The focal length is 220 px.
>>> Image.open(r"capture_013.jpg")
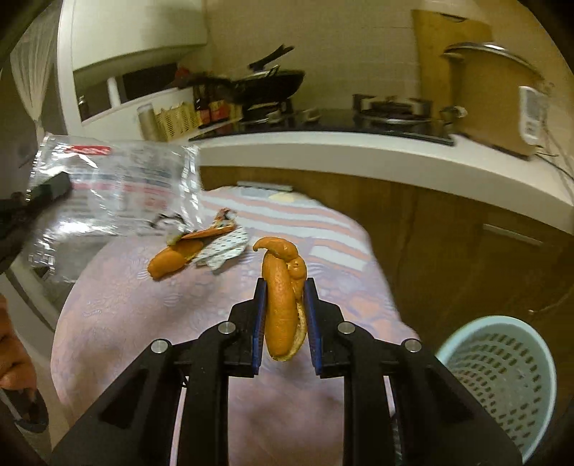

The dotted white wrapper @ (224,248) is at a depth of 11.5 in.
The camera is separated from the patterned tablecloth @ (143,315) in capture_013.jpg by 9.5 in.
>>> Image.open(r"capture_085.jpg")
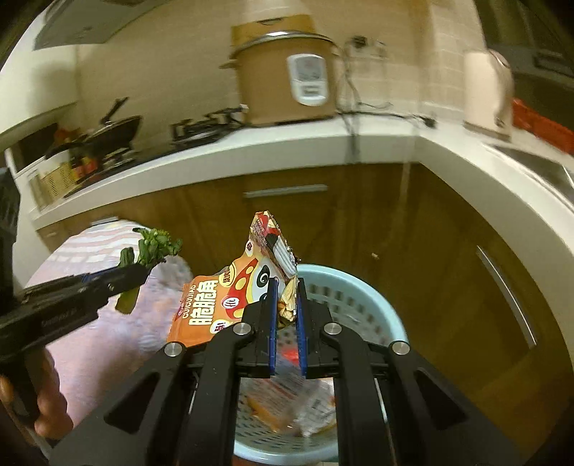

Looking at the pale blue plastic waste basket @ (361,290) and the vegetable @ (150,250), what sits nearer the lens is the vegetable.
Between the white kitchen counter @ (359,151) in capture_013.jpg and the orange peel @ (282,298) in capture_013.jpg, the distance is 10.8 in.
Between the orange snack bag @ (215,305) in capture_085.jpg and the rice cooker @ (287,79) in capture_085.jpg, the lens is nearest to the orange snack bag.
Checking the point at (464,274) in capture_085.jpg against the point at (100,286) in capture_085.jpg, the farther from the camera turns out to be the point at (464,274) in capture_085.jpg.
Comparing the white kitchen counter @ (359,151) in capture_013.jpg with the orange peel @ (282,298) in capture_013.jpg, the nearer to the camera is the orange peel.
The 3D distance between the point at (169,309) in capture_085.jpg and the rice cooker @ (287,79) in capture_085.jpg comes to 19.1 in.
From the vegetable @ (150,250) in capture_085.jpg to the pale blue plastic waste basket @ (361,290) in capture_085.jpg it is 9.9 in.
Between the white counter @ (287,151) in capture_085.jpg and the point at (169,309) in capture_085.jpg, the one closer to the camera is the point at (169,309) in capture_085.jpg.
